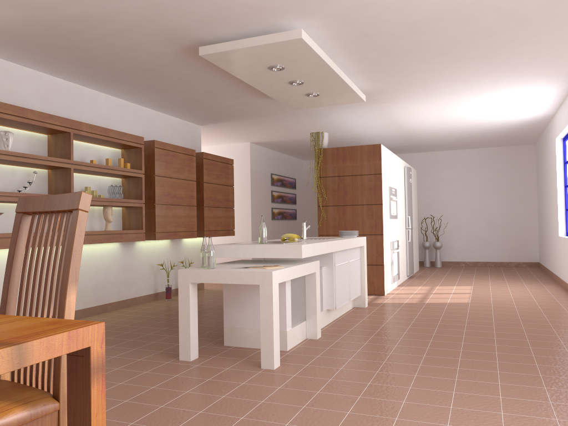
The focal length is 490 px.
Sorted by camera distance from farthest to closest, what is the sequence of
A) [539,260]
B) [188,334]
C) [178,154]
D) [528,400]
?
[539,260], [178,154], [188,334], [528,400]

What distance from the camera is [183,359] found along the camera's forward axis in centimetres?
350

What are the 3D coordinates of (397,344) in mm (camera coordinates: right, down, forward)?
(889, 1028, 3854)

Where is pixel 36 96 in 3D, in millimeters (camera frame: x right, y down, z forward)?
(-2402, -1135, 4781)

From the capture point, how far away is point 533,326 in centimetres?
438

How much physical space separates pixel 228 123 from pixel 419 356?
4.93 metres

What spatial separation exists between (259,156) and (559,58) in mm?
5738

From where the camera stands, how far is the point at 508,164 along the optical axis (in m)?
10.2

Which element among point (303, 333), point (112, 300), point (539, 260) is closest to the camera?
point (303, 333)

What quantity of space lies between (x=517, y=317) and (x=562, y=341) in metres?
0.99

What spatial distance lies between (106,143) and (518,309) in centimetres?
477

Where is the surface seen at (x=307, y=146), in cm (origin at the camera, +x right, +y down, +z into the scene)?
(46, -132, 976)

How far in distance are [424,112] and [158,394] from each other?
18.1 feet

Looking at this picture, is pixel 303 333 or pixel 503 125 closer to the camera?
pixel 303 333

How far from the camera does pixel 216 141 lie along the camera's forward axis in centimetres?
892

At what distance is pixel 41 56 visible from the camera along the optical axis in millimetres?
4402

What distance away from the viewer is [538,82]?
18.1ft

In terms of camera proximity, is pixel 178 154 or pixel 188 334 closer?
pixel 188 334

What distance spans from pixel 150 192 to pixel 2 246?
209 cm

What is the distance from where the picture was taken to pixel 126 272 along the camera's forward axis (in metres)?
5.91

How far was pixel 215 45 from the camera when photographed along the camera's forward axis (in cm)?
399

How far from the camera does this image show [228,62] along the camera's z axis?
4.25 metres
